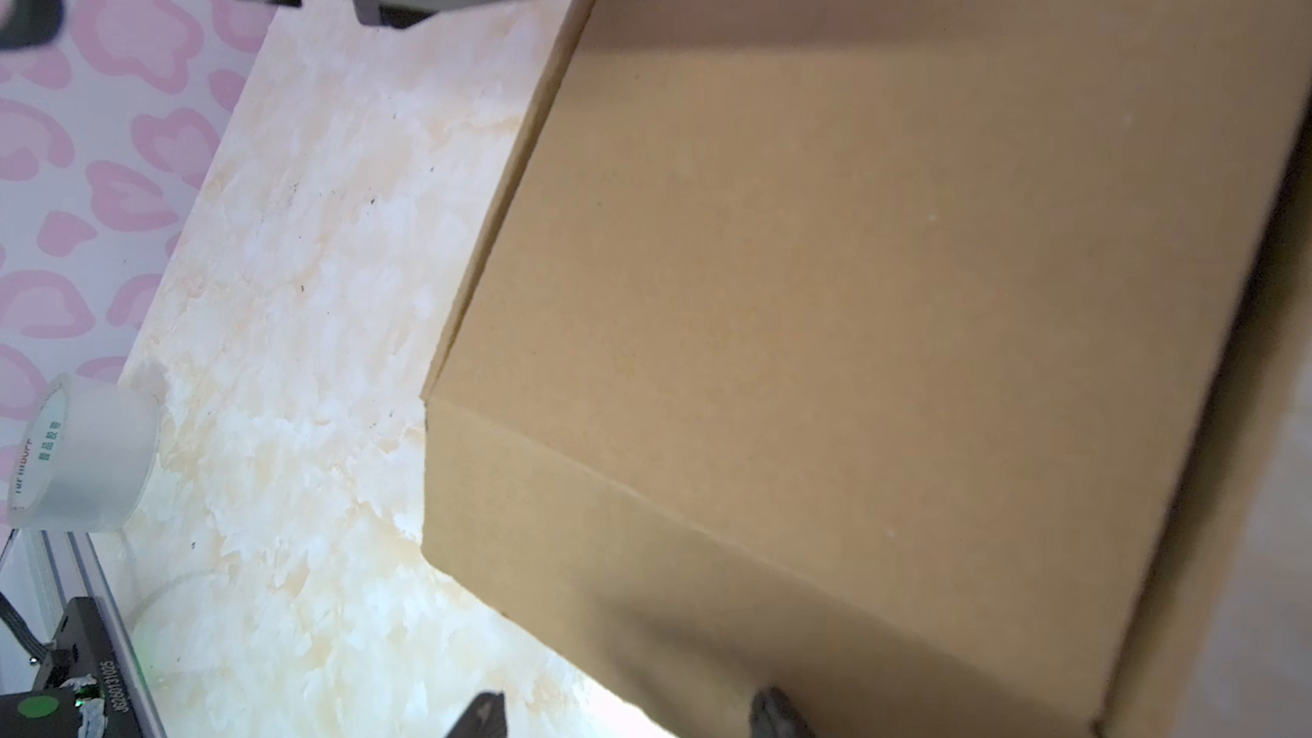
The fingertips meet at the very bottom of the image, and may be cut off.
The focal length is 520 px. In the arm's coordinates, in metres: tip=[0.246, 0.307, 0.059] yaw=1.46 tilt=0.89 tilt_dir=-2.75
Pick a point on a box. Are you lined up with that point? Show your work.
Box: pixel (869, 361)
Going straight down, the gripper lands at: (679, 697)
Offset right in the image ~ 0.048 m
Offset up in the image ~ 0.058 m
Image right, in the arm's axes = (cos(yaw), sin(yaw)) = (cos(1.46), sin(1.46)) = (0.111, 0.994)
Image up, in the arm's axes = (-sin(yaw), cos(yaw)) = (-0.994, 0.111)
Move = offset right * image right + offset up * image up = 0.048 * (0.111, 0.994) + 0.058 * (-0.994, 0.111) = (-0.052, 0.054) m
Goal = tip + move = (0.246, 0.307) + (-0.052, 0.054) = (0.194, 0.361) m
Length of the move = sqrt((-0.052)**2 + 0.054**2) = 0.075 m
Lined up (within 0.02 m)? 0.075 >= 0.02, so no
